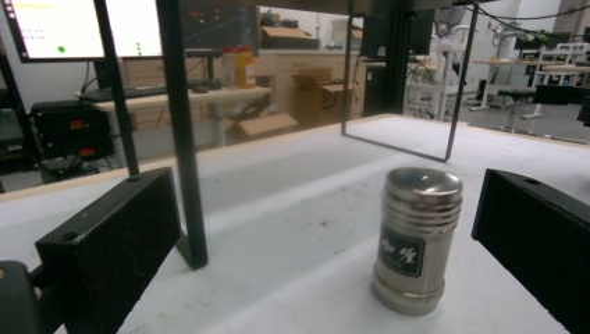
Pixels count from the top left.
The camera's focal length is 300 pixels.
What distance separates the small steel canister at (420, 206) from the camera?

around 154 mm

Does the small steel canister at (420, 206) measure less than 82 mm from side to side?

yes

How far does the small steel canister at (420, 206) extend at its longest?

around 85 mm

